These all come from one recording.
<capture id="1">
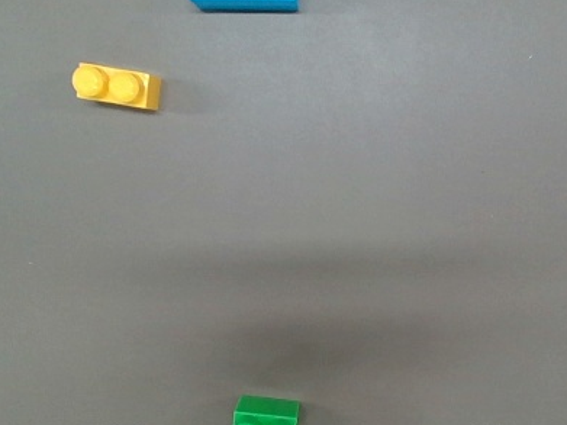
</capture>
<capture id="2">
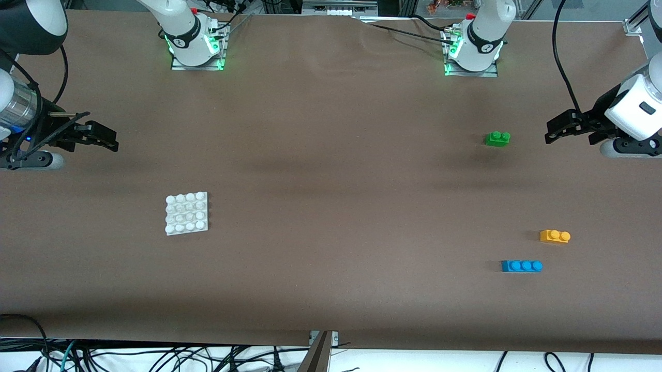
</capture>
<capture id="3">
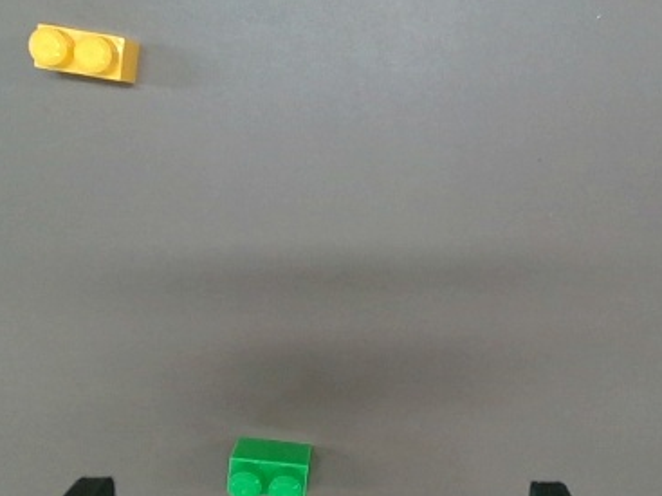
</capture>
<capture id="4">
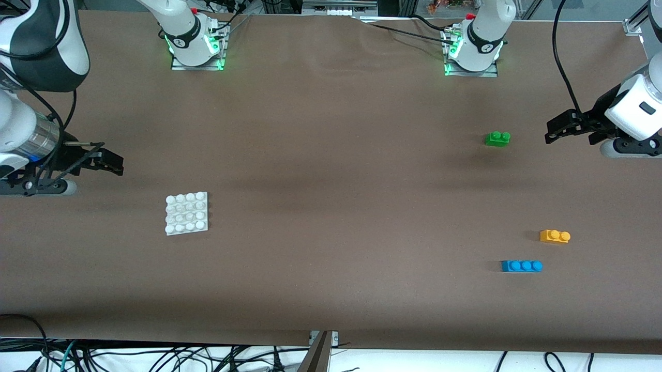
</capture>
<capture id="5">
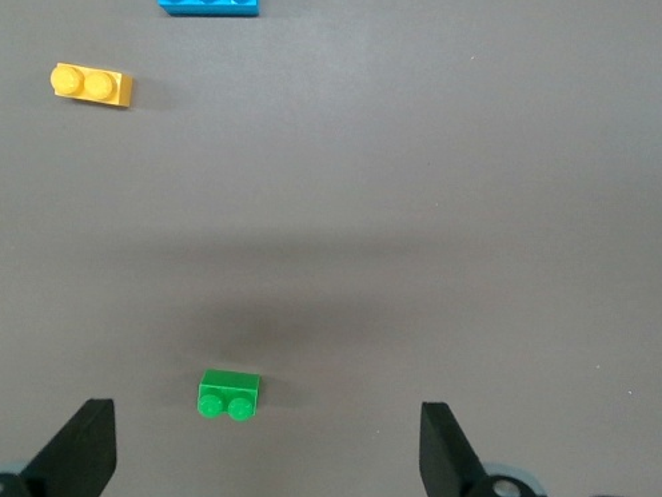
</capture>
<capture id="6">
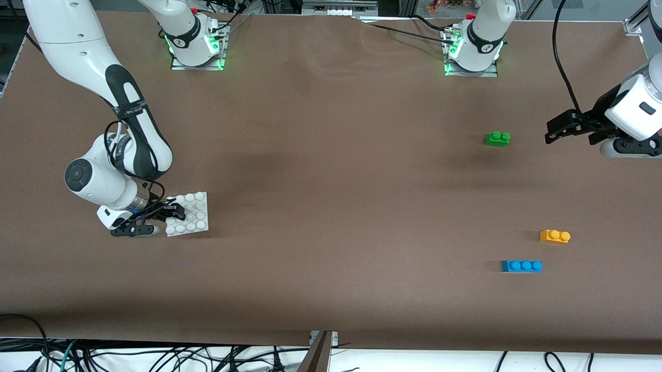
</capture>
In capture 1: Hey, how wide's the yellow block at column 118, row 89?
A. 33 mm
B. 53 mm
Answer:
A
